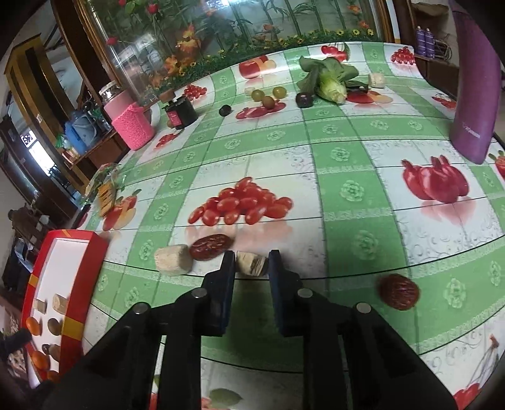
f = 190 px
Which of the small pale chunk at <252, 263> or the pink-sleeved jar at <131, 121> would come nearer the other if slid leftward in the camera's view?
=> The small pale chunk
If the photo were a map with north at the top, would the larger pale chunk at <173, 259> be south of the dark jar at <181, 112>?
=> Yes
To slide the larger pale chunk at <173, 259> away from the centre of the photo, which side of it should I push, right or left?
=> Right
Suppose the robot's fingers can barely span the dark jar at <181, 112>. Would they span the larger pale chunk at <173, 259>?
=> Yes
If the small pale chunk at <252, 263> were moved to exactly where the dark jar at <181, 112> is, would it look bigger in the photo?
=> No
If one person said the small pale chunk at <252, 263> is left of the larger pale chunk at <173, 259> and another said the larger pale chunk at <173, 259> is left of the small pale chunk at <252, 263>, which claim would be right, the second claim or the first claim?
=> The second claim
